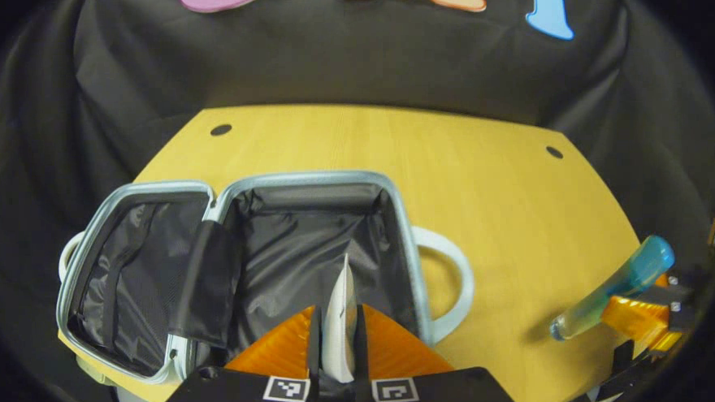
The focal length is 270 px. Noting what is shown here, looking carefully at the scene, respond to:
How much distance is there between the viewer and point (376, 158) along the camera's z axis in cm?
47.2

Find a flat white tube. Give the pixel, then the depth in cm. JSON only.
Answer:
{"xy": [338, 328], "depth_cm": 10.2}

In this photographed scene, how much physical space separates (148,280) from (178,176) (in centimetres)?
26.7

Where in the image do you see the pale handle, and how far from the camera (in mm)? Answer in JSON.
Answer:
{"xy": [453, 287], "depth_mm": 288}

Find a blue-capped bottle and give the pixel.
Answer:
[616,287]

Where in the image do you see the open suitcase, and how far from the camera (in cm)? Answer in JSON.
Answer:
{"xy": [246, 263], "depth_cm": 28.8}

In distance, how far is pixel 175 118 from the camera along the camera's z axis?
59.0 centimetres

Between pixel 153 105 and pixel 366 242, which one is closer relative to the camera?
pixel 366 242

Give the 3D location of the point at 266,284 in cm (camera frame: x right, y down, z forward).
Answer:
(-10.4, 11.0, 27.4)

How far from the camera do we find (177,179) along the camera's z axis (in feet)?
1.358

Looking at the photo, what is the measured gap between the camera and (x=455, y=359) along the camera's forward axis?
22.3 cm

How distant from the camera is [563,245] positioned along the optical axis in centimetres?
33.7

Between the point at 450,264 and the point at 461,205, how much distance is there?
0.416ft

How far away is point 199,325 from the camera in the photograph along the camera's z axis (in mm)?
175

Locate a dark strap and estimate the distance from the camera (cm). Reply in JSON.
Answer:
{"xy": [205, 283], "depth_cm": 21.0}

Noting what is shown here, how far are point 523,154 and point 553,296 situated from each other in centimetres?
38.7

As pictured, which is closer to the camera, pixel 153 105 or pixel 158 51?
pixel 158 51

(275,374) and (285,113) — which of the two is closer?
(275,374)

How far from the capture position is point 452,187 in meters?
0.426

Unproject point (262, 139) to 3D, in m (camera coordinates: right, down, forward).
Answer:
(-0.202, -0.150, 0.512)

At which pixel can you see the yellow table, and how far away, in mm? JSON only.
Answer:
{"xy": [474, 182], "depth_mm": 437}

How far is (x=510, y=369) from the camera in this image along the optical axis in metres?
0.205

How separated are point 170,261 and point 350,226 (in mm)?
243
